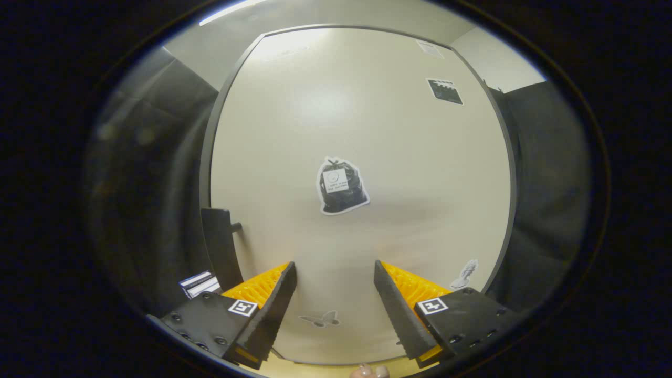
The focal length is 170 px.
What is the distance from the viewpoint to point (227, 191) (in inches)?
6.26

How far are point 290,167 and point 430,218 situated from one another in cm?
14.6

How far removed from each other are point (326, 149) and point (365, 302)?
0.183m

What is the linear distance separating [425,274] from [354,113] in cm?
20.4

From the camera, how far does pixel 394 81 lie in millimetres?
155

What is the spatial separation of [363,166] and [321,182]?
0.137 feet

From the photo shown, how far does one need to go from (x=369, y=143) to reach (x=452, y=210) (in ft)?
0.375

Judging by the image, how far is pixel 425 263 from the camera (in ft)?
0.483

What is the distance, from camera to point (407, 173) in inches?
5.93

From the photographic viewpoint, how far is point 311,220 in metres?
0.153

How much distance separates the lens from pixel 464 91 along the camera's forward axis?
154mm

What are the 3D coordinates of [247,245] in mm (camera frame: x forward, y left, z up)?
(156, 98, -60)

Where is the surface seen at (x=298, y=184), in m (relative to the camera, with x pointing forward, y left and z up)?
(0.155, 0.039, 0.012)

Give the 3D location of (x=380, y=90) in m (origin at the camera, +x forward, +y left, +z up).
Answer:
(0.155, -0.045, 0.136)

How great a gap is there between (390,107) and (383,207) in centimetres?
11.9

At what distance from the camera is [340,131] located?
155 mm

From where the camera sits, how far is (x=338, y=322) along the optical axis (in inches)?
5.87

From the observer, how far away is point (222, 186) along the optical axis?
15.9 centimetres
